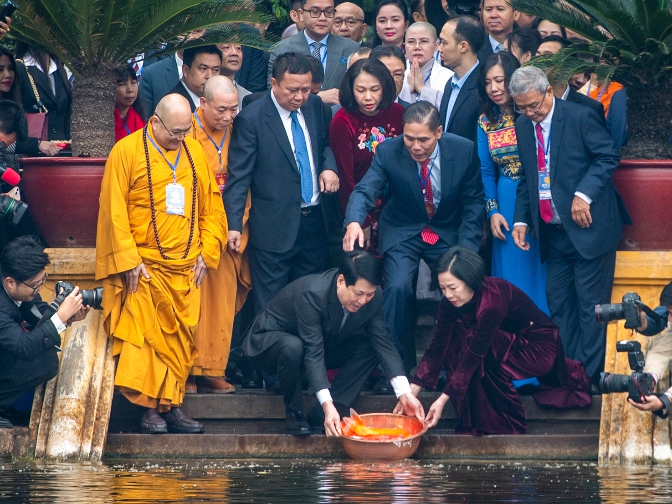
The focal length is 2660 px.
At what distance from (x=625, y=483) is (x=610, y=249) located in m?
2.98

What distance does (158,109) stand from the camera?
1613 centimetres

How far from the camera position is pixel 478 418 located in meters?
16.0

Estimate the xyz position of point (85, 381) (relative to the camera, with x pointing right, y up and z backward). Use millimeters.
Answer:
(-1511, -779, -16037)

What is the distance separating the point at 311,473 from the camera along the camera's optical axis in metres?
14.5

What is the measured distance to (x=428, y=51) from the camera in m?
19.2

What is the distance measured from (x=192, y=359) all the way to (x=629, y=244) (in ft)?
9.65

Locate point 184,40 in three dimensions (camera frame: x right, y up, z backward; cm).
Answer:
(-101, 140, -1768)

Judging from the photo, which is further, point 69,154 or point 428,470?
point 69,154

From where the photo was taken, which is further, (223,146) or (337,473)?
(223,146)

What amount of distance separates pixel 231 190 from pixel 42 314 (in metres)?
1.80

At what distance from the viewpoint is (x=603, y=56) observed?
57.0 feet

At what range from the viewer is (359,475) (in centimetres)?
1423

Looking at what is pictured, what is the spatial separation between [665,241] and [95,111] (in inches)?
149

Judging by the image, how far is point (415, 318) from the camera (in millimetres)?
17555

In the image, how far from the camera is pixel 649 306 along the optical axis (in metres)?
17.0

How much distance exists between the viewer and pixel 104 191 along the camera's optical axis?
16.1m

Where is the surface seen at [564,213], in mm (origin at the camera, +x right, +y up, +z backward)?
(1444, 243, -16747)

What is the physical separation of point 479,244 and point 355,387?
4.42 feet

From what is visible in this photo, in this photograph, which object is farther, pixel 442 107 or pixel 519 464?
pixel 442 107

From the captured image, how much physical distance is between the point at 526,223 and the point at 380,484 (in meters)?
3.78
